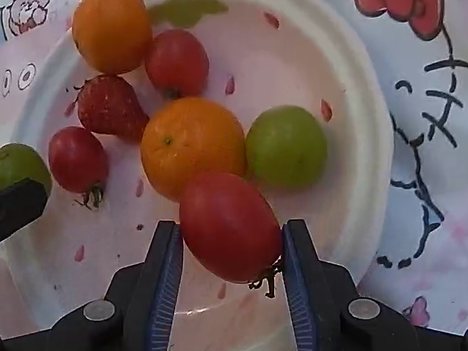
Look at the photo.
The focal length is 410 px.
(1) If the robot picked up the red fruit located at (108, 107), would it need to carry it left or right to reach the red tomato located at (231, 231)?
A) right
B) left
Solution: A
(2) Considering the gripper fingers open to 18 mm, is the red tomato located at (231, 231) too wide to fit between them?
A) Yes
B) No
Solution: A
(3) in the photo, does the red tomato located at (231, 231) have to go down or up to get to the white plate located at (279, 47)?
A) down
B) up
Solution: B
(4) The red tomato located at (231, 231) is the goal; which way does the white plate located at (279, 47) move relative to the camera: farther or closer?
A) farther
B) closer
Solution: B
(5) From the camera's point of view, does the red tomato located at (231, 231) need to move closer or farther to get to the red fruit located at (108, 107)?
A) farther
B) closer
Solution: A
(6) Which side of the white plate located at (279, 47) is the red fruit located at (108, 107) on in the image, left or right?
A) left
B) right
Solution: A
(7) Going by the picture alone, is the red fruit located at (108, 107) up or down from the white plate located at (279, 47)? Select one.
A) up
B) down
Solution: B
